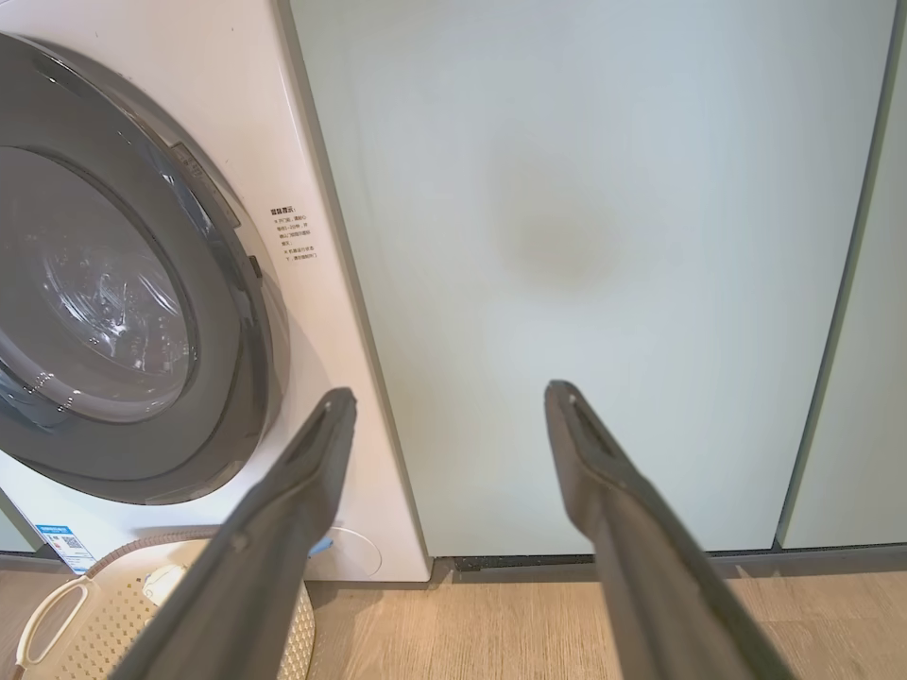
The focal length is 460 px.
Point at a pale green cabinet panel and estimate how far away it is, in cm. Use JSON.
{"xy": [607, 282], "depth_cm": 39.6}
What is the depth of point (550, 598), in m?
0.60
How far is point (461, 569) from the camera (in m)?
0.64
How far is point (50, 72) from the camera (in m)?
0.34
